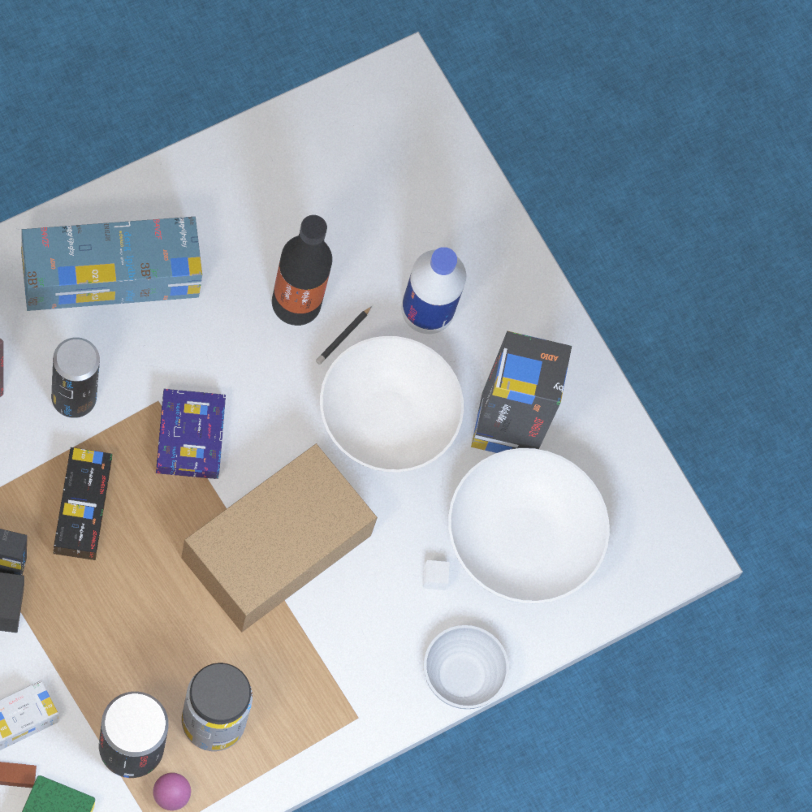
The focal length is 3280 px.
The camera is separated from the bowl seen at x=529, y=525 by 3.86 m.
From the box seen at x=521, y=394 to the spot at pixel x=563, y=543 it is 0.24 m.
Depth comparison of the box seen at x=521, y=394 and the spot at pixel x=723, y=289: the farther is the spot at pixel x=723, y=289.
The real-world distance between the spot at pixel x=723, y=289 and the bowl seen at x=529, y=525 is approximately 1.20 m.
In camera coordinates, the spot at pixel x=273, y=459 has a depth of 3.85 m.
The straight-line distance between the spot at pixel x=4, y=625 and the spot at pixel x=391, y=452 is 0.50 m.
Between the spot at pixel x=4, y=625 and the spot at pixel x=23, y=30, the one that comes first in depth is the spot at pixel x=4, y=625.
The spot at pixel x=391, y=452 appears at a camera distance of 3.87 m.
